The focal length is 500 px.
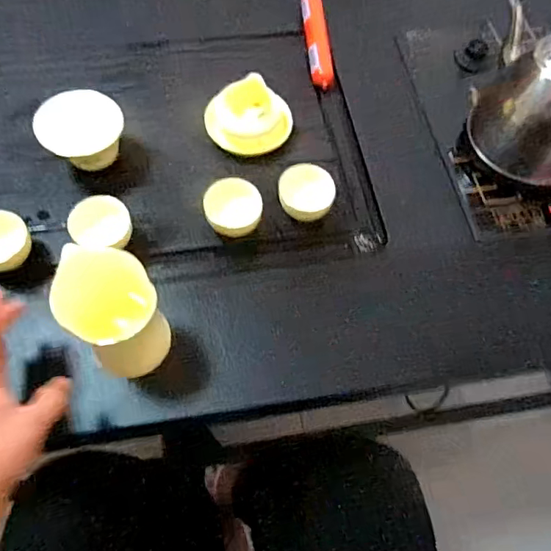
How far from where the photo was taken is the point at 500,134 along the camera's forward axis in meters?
0.591

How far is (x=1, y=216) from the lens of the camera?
19.13 inches

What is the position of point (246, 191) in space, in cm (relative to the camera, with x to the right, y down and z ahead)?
(-3.0, -8.8, 52.6)

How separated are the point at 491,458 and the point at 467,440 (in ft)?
0.173

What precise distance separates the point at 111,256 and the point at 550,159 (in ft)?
1.601

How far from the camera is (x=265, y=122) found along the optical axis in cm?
58.1

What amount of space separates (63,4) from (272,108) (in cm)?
53.6

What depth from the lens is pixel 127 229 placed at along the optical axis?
50.7 centimetres

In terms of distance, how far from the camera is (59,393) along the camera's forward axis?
0.392m

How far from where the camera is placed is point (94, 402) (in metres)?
0.460

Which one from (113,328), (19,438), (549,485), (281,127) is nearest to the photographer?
(19,438)

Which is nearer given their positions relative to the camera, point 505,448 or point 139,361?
point 139,361

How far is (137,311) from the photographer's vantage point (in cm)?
40.8

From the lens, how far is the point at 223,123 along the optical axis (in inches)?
23.17

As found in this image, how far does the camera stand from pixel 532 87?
0.535 metres

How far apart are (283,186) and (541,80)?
287mm

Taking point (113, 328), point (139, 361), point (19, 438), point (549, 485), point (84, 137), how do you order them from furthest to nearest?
point (549, 485) > point (84, 137) > point (139, 361) > point (113, 328) > point (19, 438)

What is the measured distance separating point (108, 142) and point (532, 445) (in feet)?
2.997

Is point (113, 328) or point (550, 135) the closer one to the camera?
point (113, 328)

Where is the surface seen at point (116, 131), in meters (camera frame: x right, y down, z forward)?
(-0.173, -0.156, 0.548)

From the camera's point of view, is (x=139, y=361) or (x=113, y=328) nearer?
(x=113, y=328)

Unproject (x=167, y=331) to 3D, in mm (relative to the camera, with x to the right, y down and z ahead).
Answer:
(-103, 54, 485)

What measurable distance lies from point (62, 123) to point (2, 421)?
32.0cm
